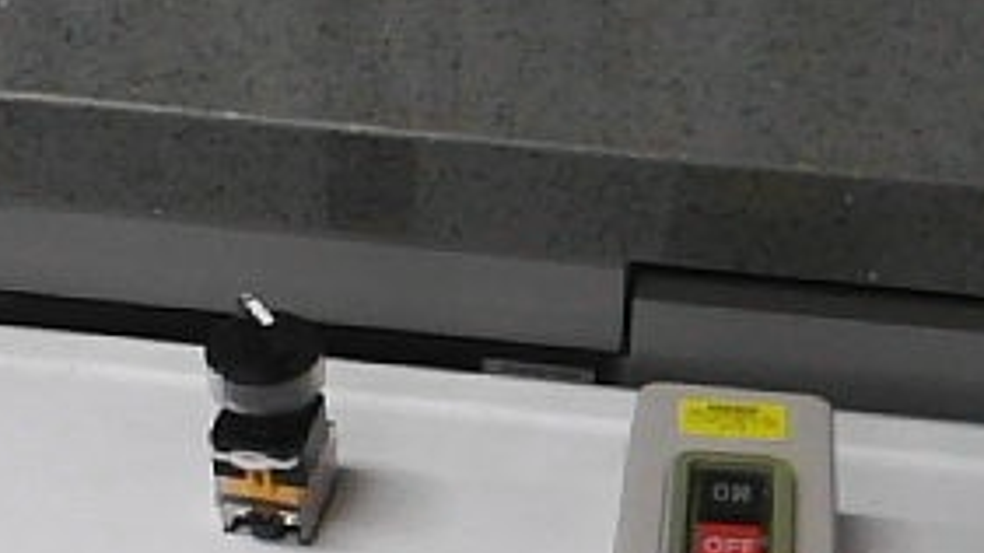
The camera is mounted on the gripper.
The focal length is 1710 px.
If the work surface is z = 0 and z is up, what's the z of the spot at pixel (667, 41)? 9.6 cm
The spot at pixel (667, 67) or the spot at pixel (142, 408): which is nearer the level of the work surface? The spot at pixel (142, 408)
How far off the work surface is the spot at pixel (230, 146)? 8.7 cm
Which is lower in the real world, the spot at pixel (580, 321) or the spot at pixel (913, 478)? The spot at pixel (913, 478)
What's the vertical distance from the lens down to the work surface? 35.2 cm
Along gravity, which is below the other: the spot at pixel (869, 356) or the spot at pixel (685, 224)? The spot at pixel (869, 356)
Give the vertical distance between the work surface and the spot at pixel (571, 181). 8.5 cm
